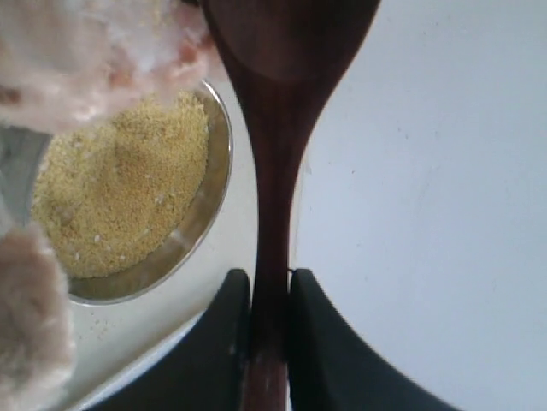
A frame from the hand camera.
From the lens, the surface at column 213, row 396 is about 6.2 cm away.
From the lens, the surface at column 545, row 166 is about 37.5 cm away.
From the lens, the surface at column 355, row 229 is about 52.2 cm away.
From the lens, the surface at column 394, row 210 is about 48.1 cm away.
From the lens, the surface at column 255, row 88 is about 9.4 cm away.
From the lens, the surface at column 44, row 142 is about 17.1 cm away.
